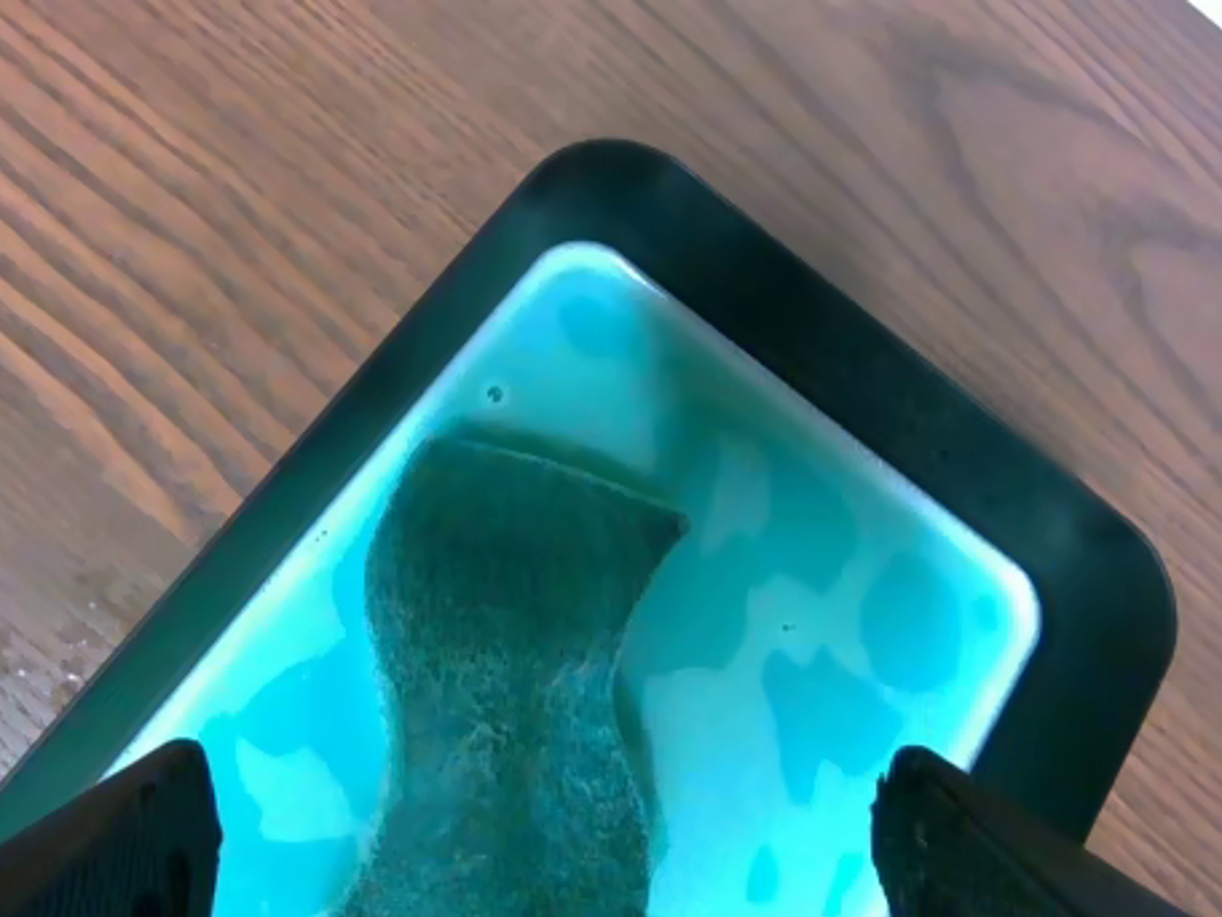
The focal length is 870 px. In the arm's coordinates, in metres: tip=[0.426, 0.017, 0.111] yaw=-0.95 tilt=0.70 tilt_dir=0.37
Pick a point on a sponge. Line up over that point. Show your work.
Sponge: at (502, 711)
Going straight down, the gripper lands at: (455, 737)
Error right in the image ≈ 0.010 m
Error up in the image ≈ 0.005 m
Image right, in the arm's axes = (cos(yaw), sin(yaw)) = (cos(-0.95), sin(-0.95)) = (0.582, -0.813)
Image up, in the arm's axes = (-sin(yaw), cos(yaw)) = (0.813, 0.582)
Move = error right × image right + error up × image up = 0.010 × (0.582, -0.813) + 0.005 × (0.813, 0.582) = (0.010, -0.005) m
Target = tip + move = (0.426, 0.017) + (0.010, -0.005) = (0.436, 0.012) m
Distance to move = √(0.010² + (-0.005)²) = 0.011 m
Lined up already (within 0.02 m)? 0.011 < 0.02, so yes
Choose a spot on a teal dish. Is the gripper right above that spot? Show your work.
Teal dish: at (1025, 537)
Going straight down, the gripper lands at: (455, 737)
Error right in the image ≈ 0.146 m
Error up in the image ≈ 0.048 m
Image right, in the arm's axes = (cos(yaw), sin(yaw)) = (cos(-0.95), sin(-0.95)) = (0.582, -0.813)
Image up, in the arm's axes = (-sin(yaw), cos(yaw)) = (0.813, 0.582)
Move = error right × image right + error up × image up = 0.146 × (0.582, -0.813) + 0.048 × (0.813, 0.582) = (0.124, -0.091) m
Target = tip + move = (0.426, 0.017) + (0.124, -0.091) = (0.550, -0.074) m
Distance to move = √(0.124² + (-0.091)²) = 0.154 m
Lined up (within 0.02 m)? 0.154 ≥ 0.02, so no
